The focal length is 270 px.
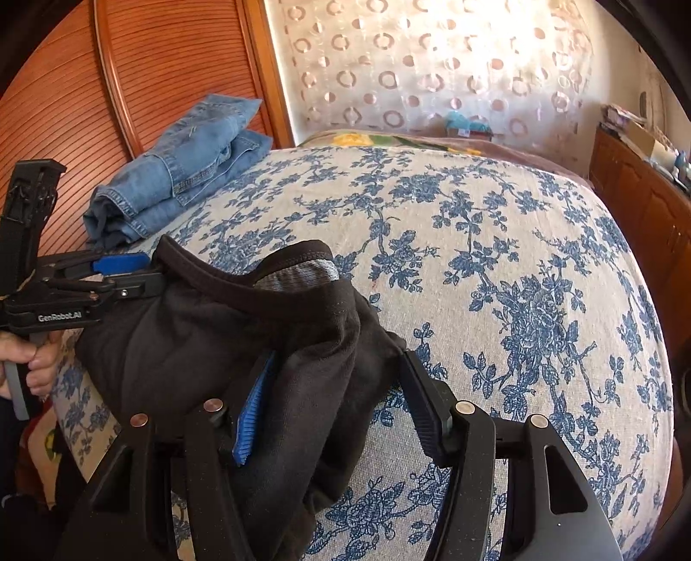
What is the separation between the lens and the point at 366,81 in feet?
4.970

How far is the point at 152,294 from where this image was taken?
165 mm

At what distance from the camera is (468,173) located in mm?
254

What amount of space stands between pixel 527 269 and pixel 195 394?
0.219m

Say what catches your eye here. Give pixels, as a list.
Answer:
- wooden headboard (143, 65)

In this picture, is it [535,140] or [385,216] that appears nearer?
[385,216]

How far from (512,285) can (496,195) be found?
0.124m

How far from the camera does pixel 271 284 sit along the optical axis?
4.80 inches

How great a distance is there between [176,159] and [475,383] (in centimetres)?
33.5

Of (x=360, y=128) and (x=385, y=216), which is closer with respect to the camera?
(x=385, y=216)

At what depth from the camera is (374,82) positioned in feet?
4.925

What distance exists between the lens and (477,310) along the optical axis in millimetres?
138

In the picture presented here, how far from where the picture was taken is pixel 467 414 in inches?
2.68

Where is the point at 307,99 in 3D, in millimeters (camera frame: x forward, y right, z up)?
(1775, -250, 1527)

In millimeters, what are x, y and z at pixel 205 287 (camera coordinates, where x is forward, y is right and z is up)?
(143, -78, -1)

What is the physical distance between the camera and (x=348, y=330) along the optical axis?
0.102m

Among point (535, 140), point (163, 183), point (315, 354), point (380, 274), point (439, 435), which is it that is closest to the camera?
point (439, 435)

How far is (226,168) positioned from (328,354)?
1.043ft
